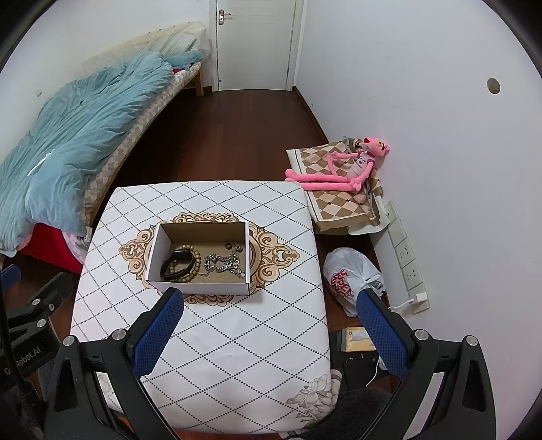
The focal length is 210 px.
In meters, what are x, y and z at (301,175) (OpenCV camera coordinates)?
(0.135, -0.232, 0.864)

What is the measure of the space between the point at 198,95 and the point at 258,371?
98.52 inches

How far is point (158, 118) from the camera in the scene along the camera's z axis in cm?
160.3

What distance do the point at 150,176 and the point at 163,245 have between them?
102.5cm

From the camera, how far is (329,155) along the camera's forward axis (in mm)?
903

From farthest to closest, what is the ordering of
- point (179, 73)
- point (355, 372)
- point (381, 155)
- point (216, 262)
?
point (179, 73) → point (381, 155) → point (355, 372) → point (216, 262)

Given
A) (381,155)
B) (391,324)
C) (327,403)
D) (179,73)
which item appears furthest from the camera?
(179,73)

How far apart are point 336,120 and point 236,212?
1.07 m

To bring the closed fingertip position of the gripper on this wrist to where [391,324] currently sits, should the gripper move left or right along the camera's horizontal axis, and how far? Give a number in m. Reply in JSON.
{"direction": "right", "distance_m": 0.052}

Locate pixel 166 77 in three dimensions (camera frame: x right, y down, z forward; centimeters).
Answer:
(-65.9, -98.0, 94.5)

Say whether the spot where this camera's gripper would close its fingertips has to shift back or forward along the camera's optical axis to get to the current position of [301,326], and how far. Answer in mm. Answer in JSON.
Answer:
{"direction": "forward", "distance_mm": 221}

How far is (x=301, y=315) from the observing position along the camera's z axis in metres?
0.36

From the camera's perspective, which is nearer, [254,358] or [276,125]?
[254,358]

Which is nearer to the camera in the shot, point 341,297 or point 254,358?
point 254,358

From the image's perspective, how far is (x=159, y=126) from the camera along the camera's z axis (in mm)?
1516

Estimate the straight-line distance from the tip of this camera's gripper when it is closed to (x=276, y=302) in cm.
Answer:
26.3

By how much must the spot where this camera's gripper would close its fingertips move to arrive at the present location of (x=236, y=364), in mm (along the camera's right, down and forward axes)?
(-58, 194, 175)

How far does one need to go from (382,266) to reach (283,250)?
590 mm

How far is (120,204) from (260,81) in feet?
7.30

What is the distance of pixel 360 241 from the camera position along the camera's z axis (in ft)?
3.02

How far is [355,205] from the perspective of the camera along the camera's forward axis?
2.655 ft

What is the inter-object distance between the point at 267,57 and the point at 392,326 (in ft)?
8.20

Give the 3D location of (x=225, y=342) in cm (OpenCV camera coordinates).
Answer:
(-7.8, 19.8, 32.5)

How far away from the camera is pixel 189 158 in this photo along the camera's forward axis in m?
1.27

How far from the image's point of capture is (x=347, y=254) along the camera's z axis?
0.81 m

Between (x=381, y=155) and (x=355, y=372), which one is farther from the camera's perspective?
(x=381, y=155)

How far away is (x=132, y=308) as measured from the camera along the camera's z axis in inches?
13.22
